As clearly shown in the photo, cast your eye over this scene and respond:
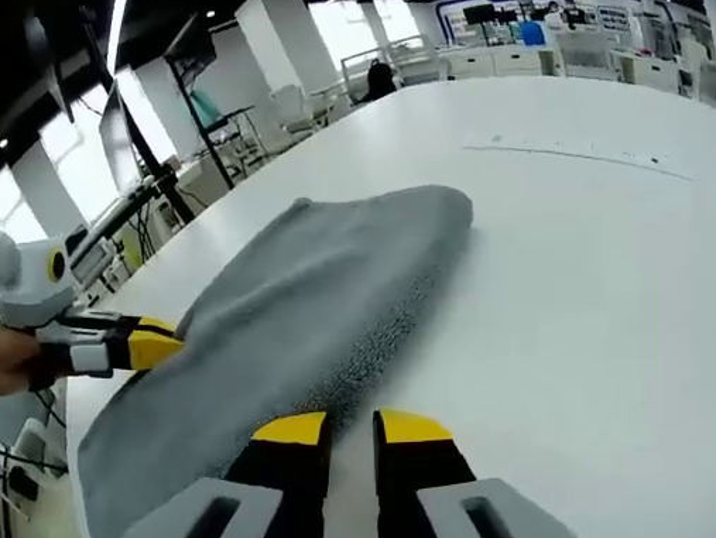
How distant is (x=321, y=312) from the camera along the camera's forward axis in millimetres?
161

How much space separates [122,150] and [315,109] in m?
3.261

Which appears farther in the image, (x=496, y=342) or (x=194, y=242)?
(x=194, y=242)

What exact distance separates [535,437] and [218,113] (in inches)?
74.01

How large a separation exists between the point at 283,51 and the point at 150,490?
14.725ft

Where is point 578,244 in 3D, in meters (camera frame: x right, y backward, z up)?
(0.145, -0.157, 0.017)

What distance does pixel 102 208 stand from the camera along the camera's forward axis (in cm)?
307.7

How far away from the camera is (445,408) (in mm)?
120

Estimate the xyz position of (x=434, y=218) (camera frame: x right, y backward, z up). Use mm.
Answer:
(49, -186, 33)

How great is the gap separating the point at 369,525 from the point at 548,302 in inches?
5.54

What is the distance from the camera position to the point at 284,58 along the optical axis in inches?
129.01

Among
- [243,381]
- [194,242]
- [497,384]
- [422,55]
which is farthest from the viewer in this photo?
[422,55]

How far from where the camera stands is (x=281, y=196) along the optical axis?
0.408 meters

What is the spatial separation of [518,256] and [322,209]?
0.572 ft

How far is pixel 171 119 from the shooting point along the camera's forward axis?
3.492 m

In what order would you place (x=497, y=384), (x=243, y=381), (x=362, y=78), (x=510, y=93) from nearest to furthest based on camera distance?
(x=497, y=384) < (x=243, y=381) < (x=510, y=93) < (x=362, y=78)

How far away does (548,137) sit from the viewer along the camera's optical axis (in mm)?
284

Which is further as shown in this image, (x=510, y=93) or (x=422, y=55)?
(x=422, y=55)

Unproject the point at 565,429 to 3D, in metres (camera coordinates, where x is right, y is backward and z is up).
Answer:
(0.088, -0.089, -0.066)

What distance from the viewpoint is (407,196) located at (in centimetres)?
21.3

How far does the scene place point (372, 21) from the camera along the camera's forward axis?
446.1cm

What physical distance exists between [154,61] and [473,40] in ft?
18.710

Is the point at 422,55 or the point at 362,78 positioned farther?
the point at 362,78
